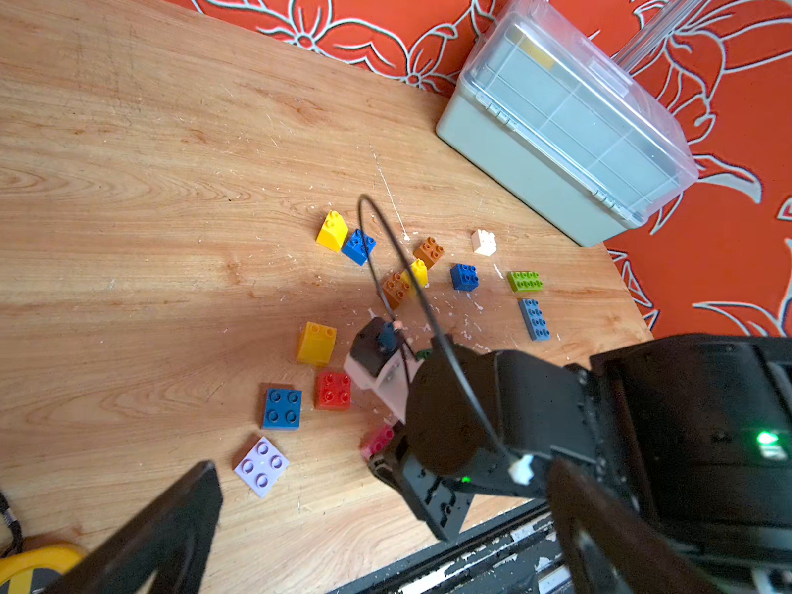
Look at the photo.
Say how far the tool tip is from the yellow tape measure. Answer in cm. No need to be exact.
27 centimeters
